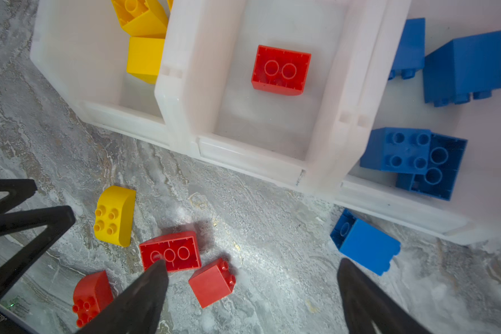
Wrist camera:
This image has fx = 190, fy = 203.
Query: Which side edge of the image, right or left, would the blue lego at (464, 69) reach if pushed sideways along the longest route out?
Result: Left.
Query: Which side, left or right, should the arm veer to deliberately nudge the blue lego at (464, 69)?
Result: Right.
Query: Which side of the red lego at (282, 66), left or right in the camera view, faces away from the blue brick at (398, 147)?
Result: Left.
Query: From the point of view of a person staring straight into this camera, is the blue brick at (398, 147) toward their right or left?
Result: Left.
